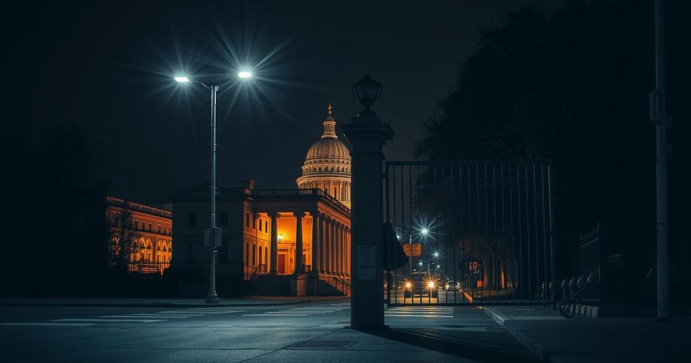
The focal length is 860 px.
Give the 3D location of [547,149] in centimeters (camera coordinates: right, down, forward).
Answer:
(671, -106, 2864)

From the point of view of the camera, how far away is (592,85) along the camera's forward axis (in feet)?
84.2

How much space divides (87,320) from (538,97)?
18.3 m

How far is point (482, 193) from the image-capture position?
109ft

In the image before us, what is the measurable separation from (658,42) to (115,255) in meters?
60.6

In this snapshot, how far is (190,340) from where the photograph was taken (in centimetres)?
1345

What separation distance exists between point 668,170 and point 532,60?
1327cm

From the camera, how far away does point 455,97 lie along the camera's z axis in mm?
40188

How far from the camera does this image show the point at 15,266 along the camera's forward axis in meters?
54.0

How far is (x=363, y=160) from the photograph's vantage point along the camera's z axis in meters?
15.2

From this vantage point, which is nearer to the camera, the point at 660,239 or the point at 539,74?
the point at 660,239

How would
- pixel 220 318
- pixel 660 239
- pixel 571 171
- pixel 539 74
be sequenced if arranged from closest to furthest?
pixel 660 239
pixel 220 318
pixel 571 171
pixel 539 74

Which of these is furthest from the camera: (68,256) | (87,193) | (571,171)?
(87,193)

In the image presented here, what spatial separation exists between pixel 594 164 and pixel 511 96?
13.0 metres

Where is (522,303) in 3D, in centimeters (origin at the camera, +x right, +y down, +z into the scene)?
(349, 240, 1700)

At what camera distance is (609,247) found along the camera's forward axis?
746 inches

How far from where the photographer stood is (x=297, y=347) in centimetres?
1201

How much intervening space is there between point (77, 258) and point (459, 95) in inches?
1128

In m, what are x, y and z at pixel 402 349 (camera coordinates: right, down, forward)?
(0.77, 2.26, 11.63)

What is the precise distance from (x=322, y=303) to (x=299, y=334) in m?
30.8

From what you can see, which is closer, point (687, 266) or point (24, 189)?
point (687, 266)

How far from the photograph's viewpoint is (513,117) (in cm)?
3747

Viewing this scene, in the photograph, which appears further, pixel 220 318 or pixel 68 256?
pixel 68 256
